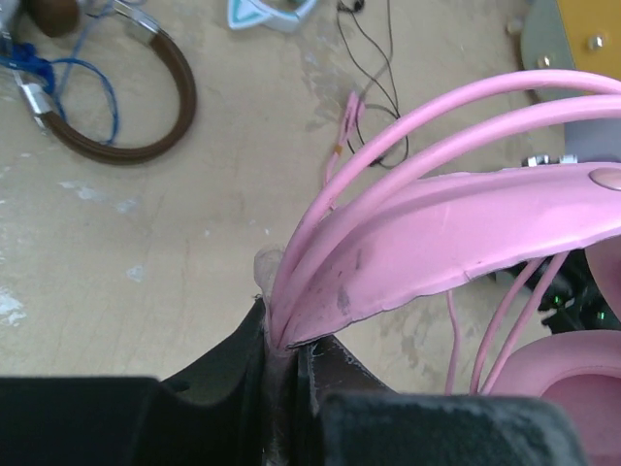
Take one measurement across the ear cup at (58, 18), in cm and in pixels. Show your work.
Physical span ≈ 4.1 cm
Edge pixels: (32, 18), (81, 18)
Span in pixels = 81 - 32 = 49 px
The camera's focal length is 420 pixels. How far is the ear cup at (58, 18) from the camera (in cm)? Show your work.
Depth = focal length × physical span / span in pixels = 420 × 4.1 / 49 = 35.1 cm
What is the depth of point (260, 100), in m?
0.503
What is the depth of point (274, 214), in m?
0.502
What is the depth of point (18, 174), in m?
0.380
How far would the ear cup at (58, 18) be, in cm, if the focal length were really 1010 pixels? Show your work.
Depth = focal length × physical span / span in pixels = 1010 × 4.1 / 49 = 84.5 cm
